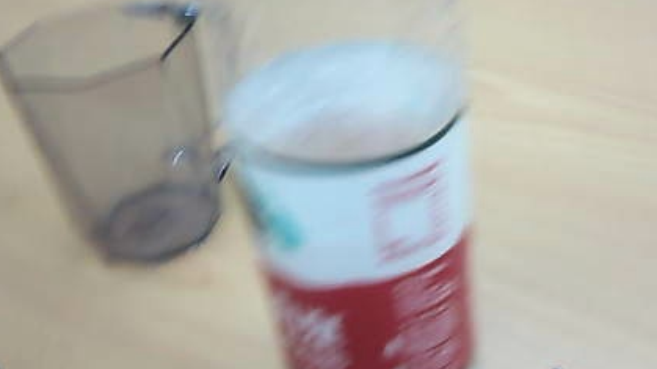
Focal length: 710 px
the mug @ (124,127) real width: 2.8 inches
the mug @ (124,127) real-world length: 4.6 inches
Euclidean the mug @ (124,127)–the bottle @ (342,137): 5.9 inches
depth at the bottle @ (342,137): 6.4 inches
